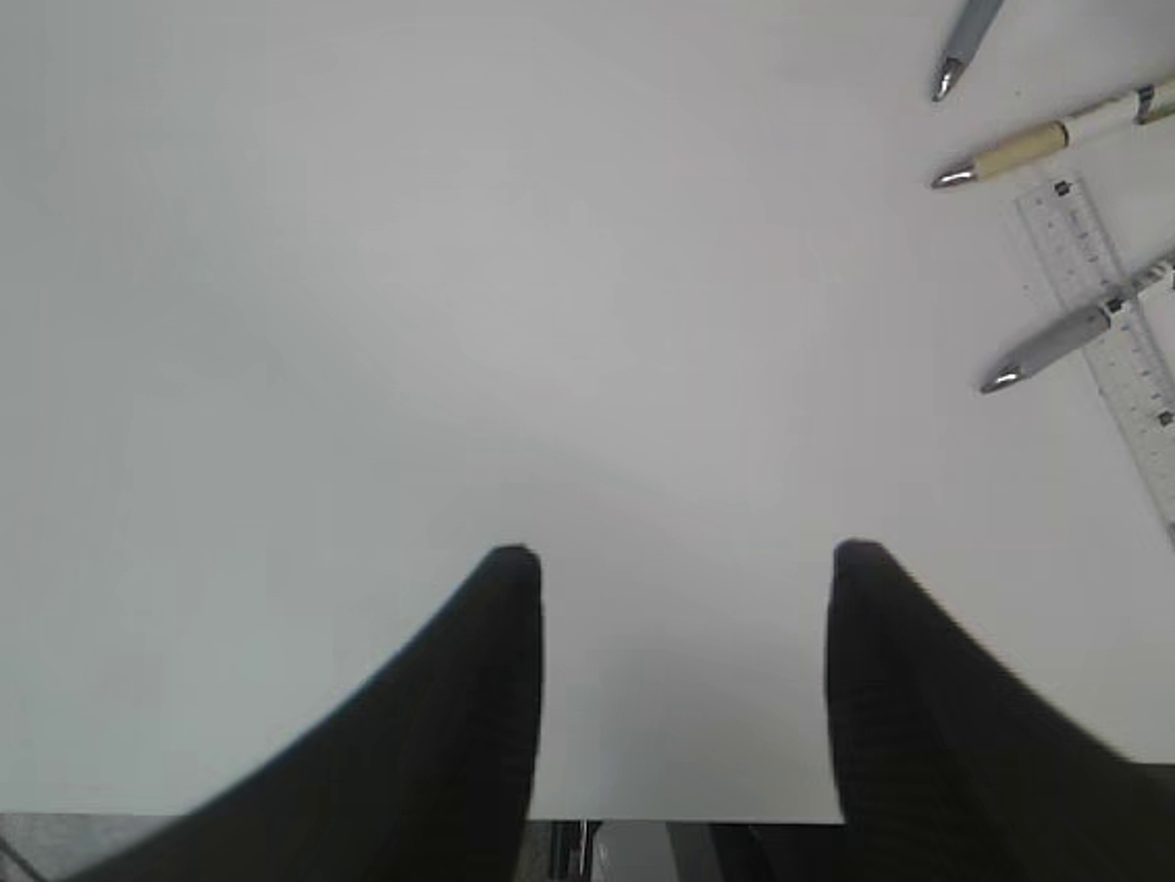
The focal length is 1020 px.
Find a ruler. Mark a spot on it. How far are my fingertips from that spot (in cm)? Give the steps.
Where the fingertips would meet: at (686, 618), depth ≈ 12.0 cm
Ruler: at (1074, 248), depth ≈ 40.4 cm
Ahead = object depth - fingertip depth = 40.4 - 12.0 = 28.4 cm
Right of the fingertips ≈ 15.8 cm
Down from the fingertips ≈ -7.1 cm
Distance = sqrt(ahead^2 + right^2 + down^2) = sqrt(28.4^2 + 15.8^2 + (-7.1)^2) = 33.3 cm
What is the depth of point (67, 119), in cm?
36.8
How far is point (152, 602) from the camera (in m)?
0.362
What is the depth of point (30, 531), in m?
0.359
